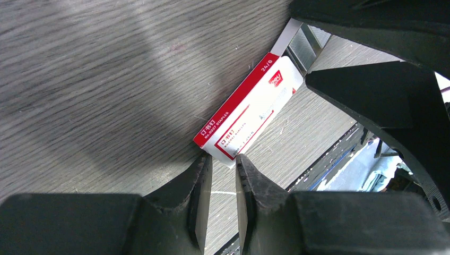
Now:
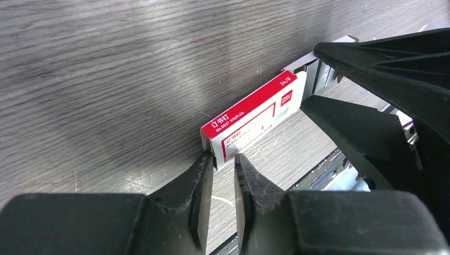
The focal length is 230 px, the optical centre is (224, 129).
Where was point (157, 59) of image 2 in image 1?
[136, 74]
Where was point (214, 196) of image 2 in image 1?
[221, 192]
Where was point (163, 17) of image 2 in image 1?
[134, 31]
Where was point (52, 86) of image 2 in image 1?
[35, 117]
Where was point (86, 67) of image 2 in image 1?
[64, 94]
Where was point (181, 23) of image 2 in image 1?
[155, 34]
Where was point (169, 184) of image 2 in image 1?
on the gripper
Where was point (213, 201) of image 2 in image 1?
[222, 196]
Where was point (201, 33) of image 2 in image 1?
[179, 40]
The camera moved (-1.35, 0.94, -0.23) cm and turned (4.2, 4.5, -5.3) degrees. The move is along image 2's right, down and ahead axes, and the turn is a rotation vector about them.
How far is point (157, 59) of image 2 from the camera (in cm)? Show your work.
Same point in image 1: (136, 74)
Lens distortion: small
With the camera's turn undone = (136, 74) rotated by (-4.2, -4.5, 5.3) degrees = (121, 81)
Disparity in x = 121 - 157 = -36 px
Pixels from centre = 121 - 224 = -103 px
Depth = (focal length × move right - pixels from centre × move ahead) / disparity = (230 × (-1.35) - (-103) × (-0.23)) / (-36) = (-310.5 - 23.69) / (-36) = -334.19 / (-36) = 9.3 cm
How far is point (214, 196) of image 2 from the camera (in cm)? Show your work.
Same point in image 1: (221, 192)
Lens distortion: small
With the camera's turn undone = (221, 192) rotated by (-4.2, -4.5, 5.3) degrees = (196, 209)
Disparity in x = 196 - 214 = -18 px
Pixels from centre = 196 - 224 = -28 px
Depth = (focal length × move right - pixels from centre × move ahead) / disparity = (230 × (-1.35) - (-28) × (-0.23)) / (-18) = (-310.5 - 6.44) / (-18) = -316.94 / (-18) = 17.6 cm
